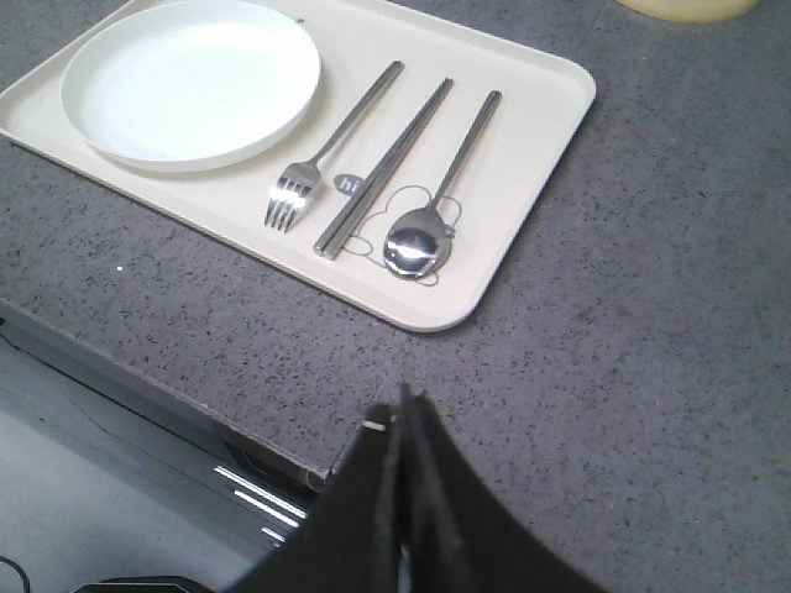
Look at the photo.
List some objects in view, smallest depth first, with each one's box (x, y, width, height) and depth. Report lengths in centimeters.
1. metal chopsticks: [314, 78, 138, 181]; 37.5 cm
2. metal spoon: [383, 90, 119, 189]; 37.6 cm
3. metal fork: [264, 61, 140, 171]; 38.4 cm
4. beige tray: [0, 0, 596, 331]; 45.3 cm
5. white plate: [61, 0, 259, 172]; 45.7 cm

